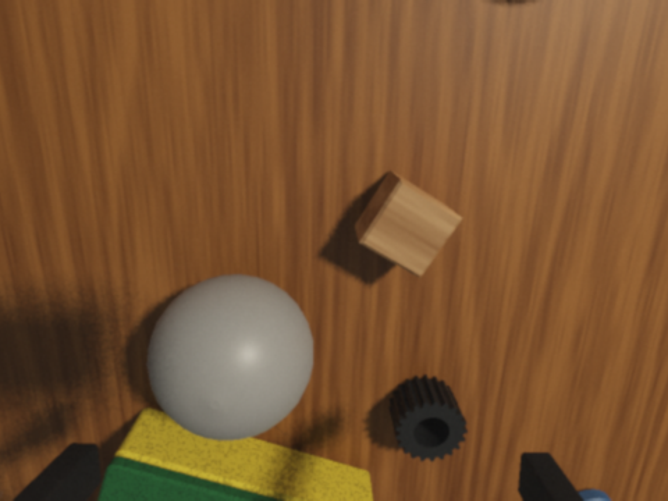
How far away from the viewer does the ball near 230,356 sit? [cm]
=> Roughly 12.9 centimetres.
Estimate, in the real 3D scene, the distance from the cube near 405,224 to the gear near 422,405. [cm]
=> Estimated: 7.8 centimetres.
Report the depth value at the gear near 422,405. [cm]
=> 17.6 centimetres, roughly.
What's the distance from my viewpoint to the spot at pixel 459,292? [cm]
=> 18.2 centimetres from the camera.
